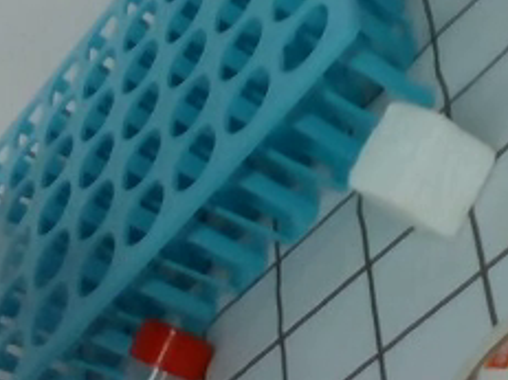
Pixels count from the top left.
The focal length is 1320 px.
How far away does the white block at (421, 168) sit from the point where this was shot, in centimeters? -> 38.1 cm
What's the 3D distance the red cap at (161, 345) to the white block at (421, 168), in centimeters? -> 13.0 cm
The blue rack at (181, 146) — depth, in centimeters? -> 45.1 cm
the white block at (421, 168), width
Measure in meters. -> 0.036 m
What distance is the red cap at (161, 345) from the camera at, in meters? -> 0.459 m
